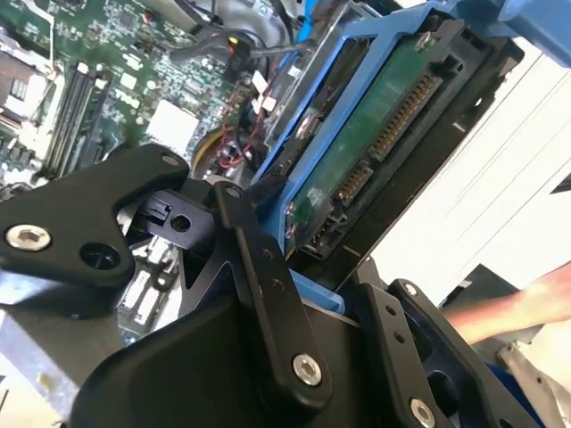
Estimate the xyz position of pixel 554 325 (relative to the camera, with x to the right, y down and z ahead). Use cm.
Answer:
(83.4, 35.0, 107.7)

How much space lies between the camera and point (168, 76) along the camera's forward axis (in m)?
0.39

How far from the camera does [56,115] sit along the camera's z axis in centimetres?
39.9

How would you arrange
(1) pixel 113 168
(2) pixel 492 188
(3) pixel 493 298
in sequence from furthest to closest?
(3) pixel 493 298 > (2) pixel 492 188 > (1) pixel 113 168

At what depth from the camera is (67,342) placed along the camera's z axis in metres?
0.06

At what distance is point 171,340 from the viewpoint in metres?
0.07

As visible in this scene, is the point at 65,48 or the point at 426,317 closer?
the point at 426,317

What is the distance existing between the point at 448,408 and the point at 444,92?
87mm

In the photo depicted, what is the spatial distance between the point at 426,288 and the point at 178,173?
21.83 inches

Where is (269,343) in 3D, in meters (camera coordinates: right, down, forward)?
(-0.003, 0.025, 0.067)

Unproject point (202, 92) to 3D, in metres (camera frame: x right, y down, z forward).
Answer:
(-0.091, -0.135, 0.397)

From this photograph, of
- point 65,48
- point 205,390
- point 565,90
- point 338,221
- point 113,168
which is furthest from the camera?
point 565,90

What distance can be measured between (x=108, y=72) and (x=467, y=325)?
0.87 metres

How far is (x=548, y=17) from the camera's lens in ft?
0.26

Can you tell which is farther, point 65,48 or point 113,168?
point 65,48

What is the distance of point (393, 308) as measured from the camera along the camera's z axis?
0.10m

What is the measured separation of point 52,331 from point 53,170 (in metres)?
0.44

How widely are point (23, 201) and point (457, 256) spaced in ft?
1.92

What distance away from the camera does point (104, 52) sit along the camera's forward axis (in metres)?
0.37

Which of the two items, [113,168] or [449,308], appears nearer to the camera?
[113,168]

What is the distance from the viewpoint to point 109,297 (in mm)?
66

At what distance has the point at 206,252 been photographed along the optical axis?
110 millimetres

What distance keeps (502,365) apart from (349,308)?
117.4 cm
